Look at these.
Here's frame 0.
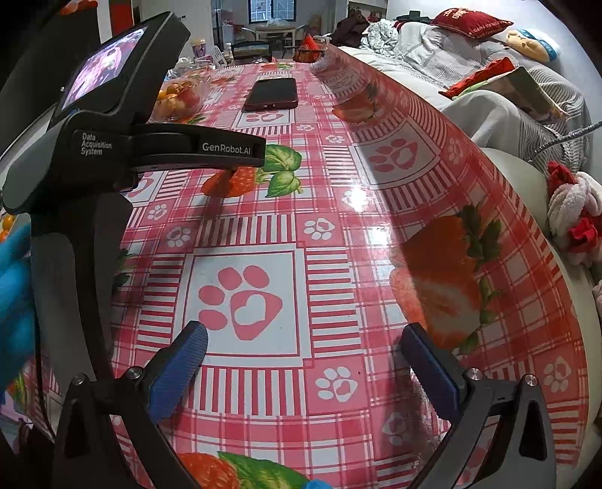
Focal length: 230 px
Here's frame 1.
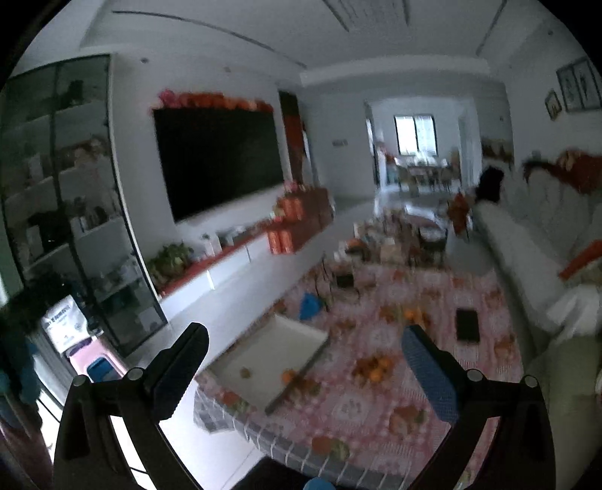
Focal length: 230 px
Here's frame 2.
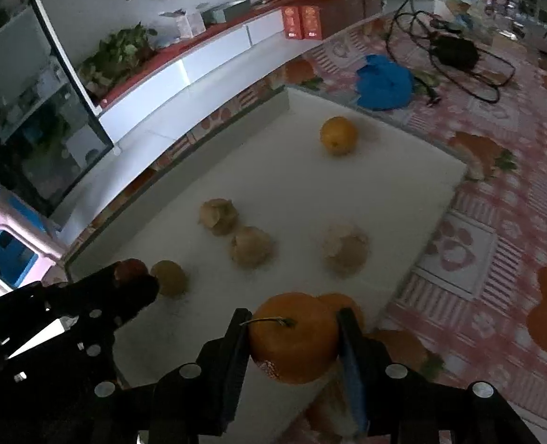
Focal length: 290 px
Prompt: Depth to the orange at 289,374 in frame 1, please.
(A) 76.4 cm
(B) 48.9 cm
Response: B

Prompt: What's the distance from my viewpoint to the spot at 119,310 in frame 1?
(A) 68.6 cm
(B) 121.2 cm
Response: B

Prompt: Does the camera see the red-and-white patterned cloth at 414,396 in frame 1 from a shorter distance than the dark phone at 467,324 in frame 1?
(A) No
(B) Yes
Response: B

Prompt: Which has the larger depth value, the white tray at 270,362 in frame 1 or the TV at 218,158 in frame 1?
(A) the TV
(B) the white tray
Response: A

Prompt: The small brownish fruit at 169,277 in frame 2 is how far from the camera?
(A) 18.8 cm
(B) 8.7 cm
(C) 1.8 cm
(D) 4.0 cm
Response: A

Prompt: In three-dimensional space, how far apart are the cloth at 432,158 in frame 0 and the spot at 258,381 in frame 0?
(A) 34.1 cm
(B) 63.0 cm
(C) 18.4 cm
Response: C

